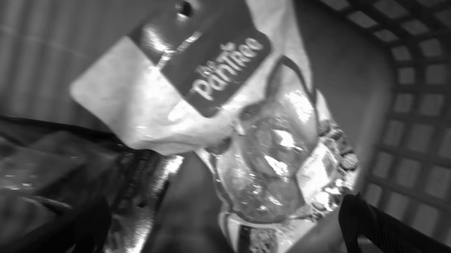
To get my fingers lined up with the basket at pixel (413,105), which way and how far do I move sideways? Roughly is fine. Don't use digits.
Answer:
one hundred eighty-one millimetres right
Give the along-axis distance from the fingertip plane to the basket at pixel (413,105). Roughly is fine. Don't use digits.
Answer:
one hundred thirty-five millimetres
